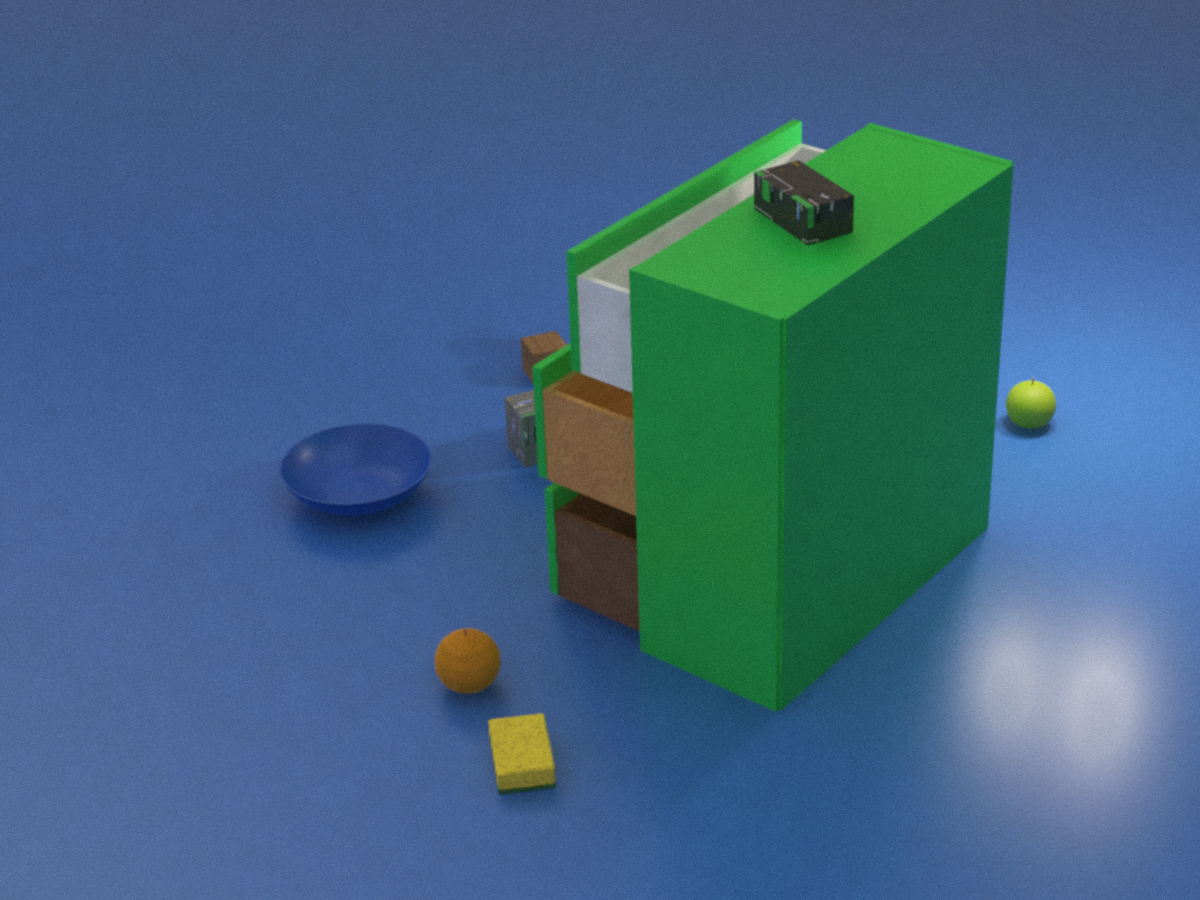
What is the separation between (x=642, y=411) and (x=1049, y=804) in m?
0.586

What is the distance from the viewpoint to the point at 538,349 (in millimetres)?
3024

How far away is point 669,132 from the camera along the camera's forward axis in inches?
148.07

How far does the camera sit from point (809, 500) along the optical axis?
232.2 centimetres

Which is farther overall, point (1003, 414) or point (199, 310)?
point (199, 310)

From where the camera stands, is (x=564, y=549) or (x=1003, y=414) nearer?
(x=564, y=549)

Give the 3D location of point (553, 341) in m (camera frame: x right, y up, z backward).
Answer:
(-0.064, 0.149, -3.041)

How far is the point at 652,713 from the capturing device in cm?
242.5

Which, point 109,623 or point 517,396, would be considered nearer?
point 109,623

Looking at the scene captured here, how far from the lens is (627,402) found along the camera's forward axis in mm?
2589

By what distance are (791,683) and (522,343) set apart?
81.3 centimetres

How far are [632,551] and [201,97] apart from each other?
1.818m

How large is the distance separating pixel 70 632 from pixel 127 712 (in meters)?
0.180

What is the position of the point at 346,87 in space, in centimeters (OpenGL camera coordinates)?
(-45.6, 65.2, -397.9)

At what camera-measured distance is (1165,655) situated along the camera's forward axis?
8.145 ft

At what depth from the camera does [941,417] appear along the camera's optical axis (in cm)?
251.0

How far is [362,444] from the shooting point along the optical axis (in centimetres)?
287.9

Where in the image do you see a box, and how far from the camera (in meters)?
(803, 202), 2.287 meters
